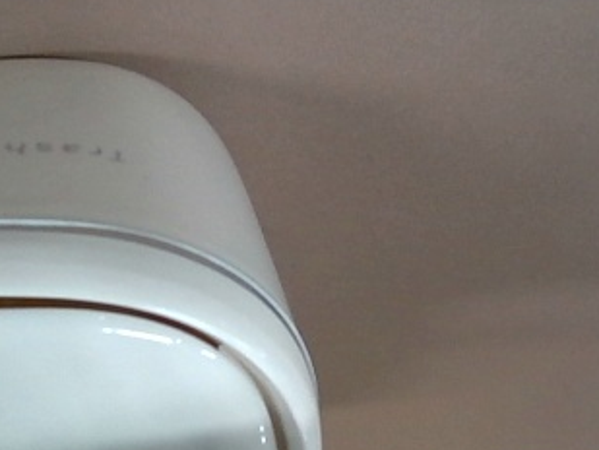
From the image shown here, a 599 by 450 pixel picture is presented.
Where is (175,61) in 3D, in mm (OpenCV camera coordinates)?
(-39, -50, 236)

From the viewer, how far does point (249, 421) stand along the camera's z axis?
0.426ft

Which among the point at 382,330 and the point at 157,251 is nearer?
the point at 157,251

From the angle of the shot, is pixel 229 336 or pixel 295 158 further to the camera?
pixel 295 158

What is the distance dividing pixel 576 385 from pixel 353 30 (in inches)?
7.77

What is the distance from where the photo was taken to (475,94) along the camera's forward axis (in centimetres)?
26.0

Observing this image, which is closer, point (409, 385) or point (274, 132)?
point (274, 132)

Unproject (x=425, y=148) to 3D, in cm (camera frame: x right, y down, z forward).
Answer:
(4.4, -2.6, 26.6)

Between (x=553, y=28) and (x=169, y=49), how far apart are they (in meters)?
0.125

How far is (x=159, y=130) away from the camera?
18.6cm

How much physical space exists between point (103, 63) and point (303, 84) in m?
0.063

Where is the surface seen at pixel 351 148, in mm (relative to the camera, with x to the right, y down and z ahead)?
(18, -26, 261)

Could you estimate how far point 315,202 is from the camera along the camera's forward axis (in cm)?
26.8

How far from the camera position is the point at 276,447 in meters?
0.136

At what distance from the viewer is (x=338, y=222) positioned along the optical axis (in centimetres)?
27.4

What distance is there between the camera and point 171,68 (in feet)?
0.777

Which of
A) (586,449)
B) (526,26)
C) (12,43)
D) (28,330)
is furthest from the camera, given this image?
(586,449)

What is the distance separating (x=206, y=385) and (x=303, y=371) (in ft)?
0.062

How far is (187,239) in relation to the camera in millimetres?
132

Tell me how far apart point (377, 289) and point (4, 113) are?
163 mm

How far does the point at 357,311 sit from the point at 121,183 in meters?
0.169

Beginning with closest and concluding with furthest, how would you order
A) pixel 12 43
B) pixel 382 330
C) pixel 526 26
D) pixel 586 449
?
pixel 12 43
pixel 526 26
pixel 382 330
pixel 586 449

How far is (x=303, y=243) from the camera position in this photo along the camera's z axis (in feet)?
0.904
